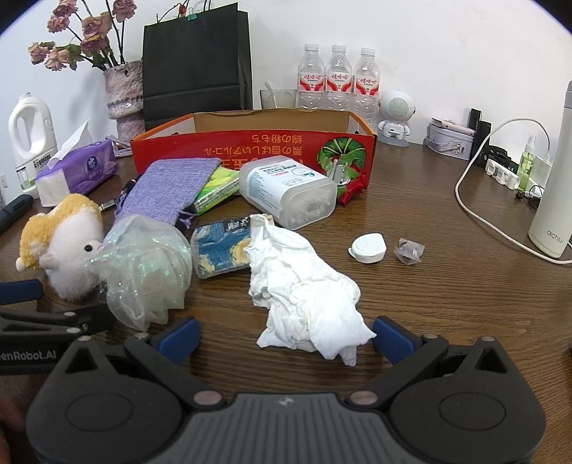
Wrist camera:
<question>the point at (450, 354) or the point at (248, 267) nearer to camera
[A] the point at (248, 267)
[B] the point at (450, 354)</question>
<answer>[B] the point at (450, 354)</answer>
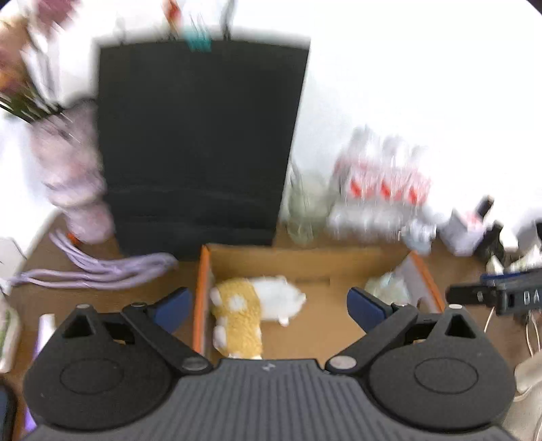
<question>the point at (154, 34) or the point at (273, 292) nearer to camera
[A] the point at (273, 292)
[B] the point at (154, 34)</question>
<answer>[B] the point at (154, 34)</answer>
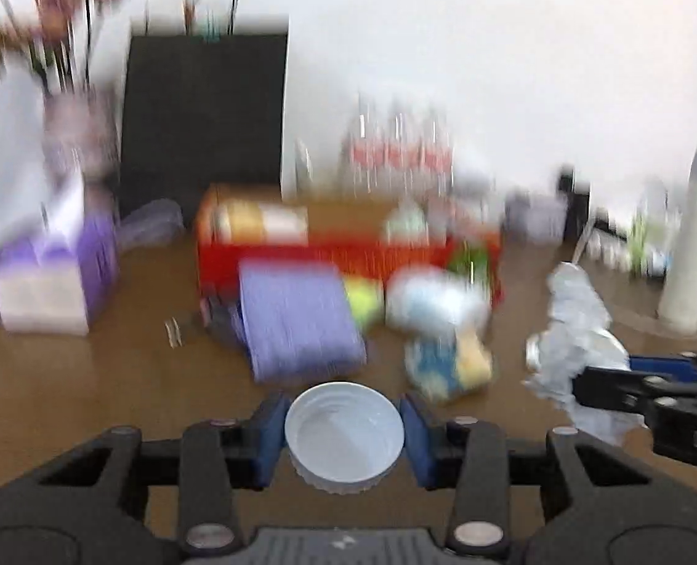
<question>the point at (262, 216) or the point at (515, 333) nearer to camera
[A] the point at (262, 216)
[B] the point at (515, 333)</question>
<answer>[B] the point at (515, 333)</answer>
